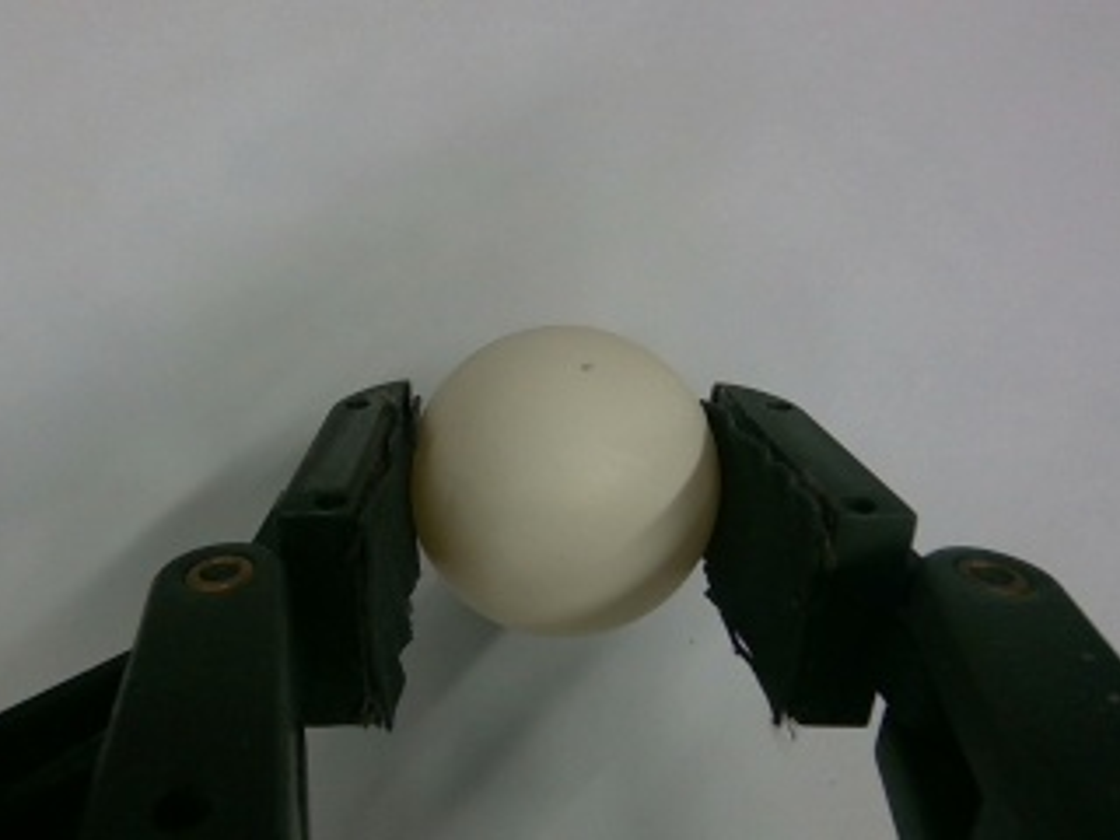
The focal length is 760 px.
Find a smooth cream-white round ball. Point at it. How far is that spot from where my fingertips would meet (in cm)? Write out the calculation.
Where the fingertips would meet: at (554, 470), depth ≈ 11.4 cm
Smooth cream-white round ball: at (565, 463), depth ≈ 7.5 cm
Ahead = object depth - fingertip depth = 7.5 - 11.4 = -3.9 cm
Right of the fingertips ≈ -0.2 cm
Down from the fingertips ≈ -0.3 cm
Straight-line distance = sqrt(ahead^2 + right^2 + down^2) = sqrt((-3.9)^2 + (-0.2)^2 + (-0.3)^2) = 3.9 cm
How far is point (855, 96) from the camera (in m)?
0.178
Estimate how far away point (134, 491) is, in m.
0.139
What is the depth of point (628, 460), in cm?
7.6
